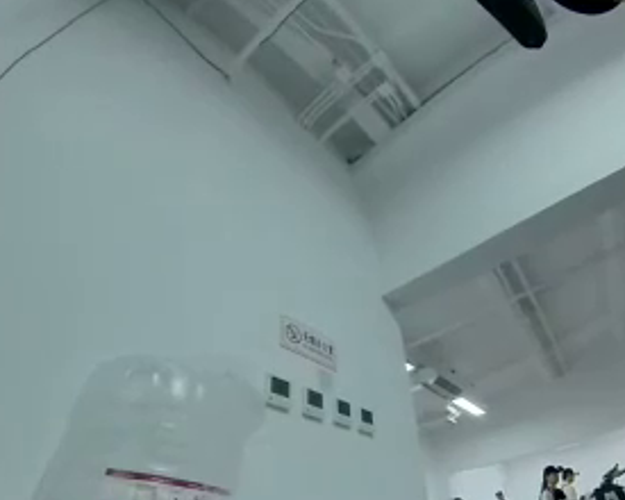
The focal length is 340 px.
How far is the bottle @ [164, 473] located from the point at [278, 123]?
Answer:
My estimate is 1.86 meters.
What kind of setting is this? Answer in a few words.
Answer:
a large indoor room
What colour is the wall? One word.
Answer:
white
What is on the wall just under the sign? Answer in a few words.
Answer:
a row of four small panels
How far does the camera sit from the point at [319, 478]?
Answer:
0.79 meters from the camera.
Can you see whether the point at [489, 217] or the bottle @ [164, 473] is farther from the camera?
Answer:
The point at [489, 217] is further away.
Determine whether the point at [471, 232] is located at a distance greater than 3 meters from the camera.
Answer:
No
